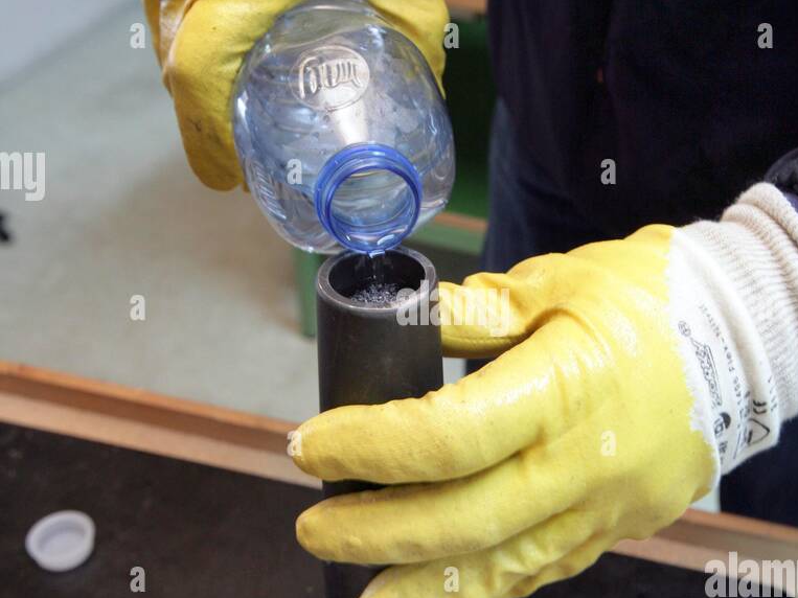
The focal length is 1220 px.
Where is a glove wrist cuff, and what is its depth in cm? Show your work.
Pixel: (767, 314)
Endpoints: (749, 189), (778, 436)
Size in pixels = sqrt((778 - 749)^2 + (436 - 189)^2) = 249 px
Physical size ≈ 9.2 cm
Distance = focal length * physical size / size in pixels = 1220 * 9.2 / 249 = 45.1 cm
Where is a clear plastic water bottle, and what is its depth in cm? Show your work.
Pixel: (340, 129)
Endpoints: (305, 0), (375, 253)
Size in pixels = sqrt((375 - 305)^2 + (253 - 0)^2) = 263 px
Physical size ≈ 11.2 cm
Distance = focal length * physical size / size in pixels = 1220 * 11.2 / 263 = 52.0 cm
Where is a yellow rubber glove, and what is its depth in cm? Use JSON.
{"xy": [580, 410], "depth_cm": 41.5}
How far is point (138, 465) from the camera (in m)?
0.655
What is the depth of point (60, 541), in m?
0.622
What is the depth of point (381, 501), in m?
0.416
